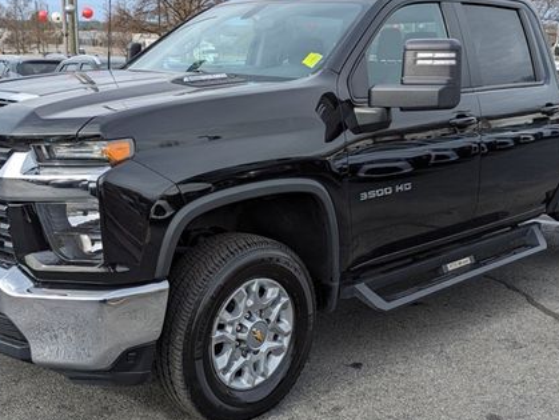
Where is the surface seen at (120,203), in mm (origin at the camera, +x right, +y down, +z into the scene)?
(-593, -25, 2826)

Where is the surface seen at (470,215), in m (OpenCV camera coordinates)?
(1.12, 0.03, 4.45)

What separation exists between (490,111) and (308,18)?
122 centimetres

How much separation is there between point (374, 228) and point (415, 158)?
1.47 ft

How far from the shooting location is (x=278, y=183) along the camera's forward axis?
10.8 feet

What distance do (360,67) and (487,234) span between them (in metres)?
1.60

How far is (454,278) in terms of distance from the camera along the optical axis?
4364 mm

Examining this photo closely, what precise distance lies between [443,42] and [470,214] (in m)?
1.38

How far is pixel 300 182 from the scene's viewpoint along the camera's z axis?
3.38 metres

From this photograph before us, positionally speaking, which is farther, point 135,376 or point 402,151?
point 402,151

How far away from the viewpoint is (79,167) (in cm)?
284

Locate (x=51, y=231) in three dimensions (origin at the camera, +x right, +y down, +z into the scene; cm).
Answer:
(-87, 8, 287)

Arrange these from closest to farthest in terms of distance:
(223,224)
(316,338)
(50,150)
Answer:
(50,150) < (223,224) < (316,338)

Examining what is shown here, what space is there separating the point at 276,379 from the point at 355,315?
4.80 feet

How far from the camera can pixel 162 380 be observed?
3239 mm

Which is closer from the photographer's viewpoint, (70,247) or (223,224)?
(70,247)

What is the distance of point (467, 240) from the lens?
460 cm

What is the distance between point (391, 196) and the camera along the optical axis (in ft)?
12.6

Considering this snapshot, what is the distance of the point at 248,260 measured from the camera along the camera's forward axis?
3.25 metres

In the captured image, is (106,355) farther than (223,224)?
No

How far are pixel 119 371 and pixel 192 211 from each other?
0.69m

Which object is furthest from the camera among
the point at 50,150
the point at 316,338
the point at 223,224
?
the point at 316,338

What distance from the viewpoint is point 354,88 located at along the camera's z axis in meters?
3.68
